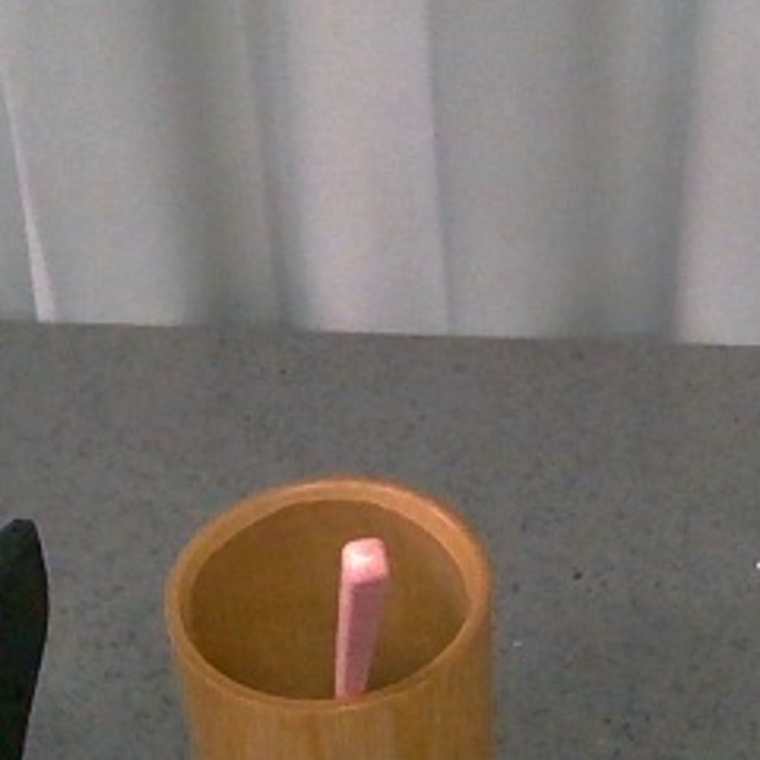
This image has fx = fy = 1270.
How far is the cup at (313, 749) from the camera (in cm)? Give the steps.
Physical size ≈ 7.3 cm
Opposite edges: (194, 752), (492, 746)
Apparent size = √((492 - 194)² + (752 - 746)²) = 298 px
Distance = focal length × physical size / apparent size = 1270 × 7.3 / 298 = 31.1 cm
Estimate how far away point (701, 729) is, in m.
0.428
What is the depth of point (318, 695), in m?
0.375
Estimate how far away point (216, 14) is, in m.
0.606
